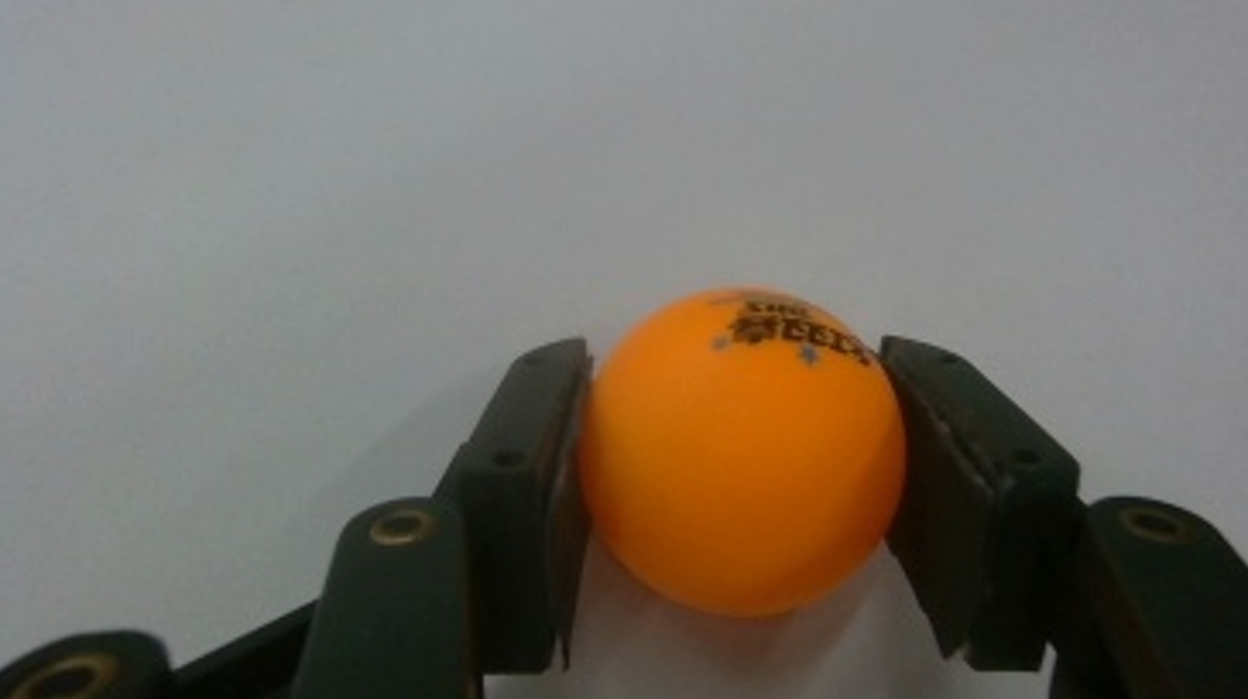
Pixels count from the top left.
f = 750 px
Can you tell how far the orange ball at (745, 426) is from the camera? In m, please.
Around 0.066 meters.
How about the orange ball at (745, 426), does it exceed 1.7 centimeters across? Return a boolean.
True
